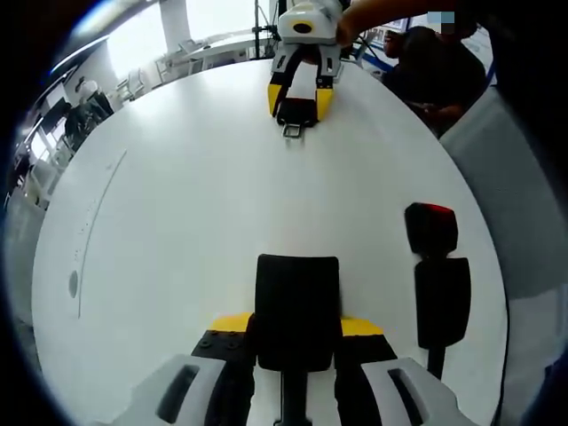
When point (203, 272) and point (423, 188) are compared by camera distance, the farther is point (423, 188).
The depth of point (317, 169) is 18.9 centimetres.
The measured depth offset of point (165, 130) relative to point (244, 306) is 11.4 centimetres.
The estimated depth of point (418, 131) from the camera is 24.1 centimetres.
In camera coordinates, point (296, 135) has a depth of 21.0 centimetres.
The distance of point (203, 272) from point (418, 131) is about 36.8 centimetres.
